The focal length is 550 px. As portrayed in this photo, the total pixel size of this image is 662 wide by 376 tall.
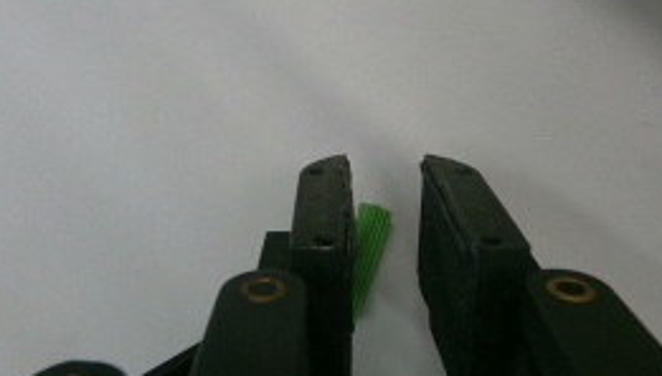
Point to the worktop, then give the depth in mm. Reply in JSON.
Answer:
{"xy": [82, 52], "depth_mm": 139}

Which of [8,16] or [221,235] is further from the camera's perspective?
[8,16]

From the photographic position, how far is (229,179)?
0.126 m

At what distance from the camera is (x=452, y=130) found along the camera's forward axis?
0.124 m

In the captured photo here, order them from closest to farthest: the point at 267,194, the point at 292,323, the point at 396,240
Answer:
the point at 292,323
the point at 396,240
the point at 267,194

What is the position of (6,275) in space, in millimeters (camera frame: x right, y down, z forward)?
(-73, 20, 124)

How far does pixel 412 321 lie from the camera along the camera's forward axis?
111 mm

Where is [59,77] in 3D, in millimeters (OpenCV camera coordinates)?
(-68, -28, 137)

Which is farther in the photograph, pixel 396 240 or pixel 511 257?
pixel 396 240

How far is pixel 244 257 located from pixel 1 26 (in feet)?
0.301

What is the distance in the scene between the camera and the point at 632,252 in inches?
4.46

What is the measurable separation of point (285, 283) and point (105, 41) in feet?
0.324

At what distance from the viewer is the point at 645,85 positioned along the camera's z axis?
12.3cm

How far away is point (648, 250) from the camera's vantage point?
0.113 metres

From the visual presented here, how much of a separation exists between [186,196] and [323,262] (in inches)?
2.39

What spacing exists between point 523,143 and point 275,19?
6.7 cm

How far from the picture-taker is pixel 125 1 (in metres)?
0.142

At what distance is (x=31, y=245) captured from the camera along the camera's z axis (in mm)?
126
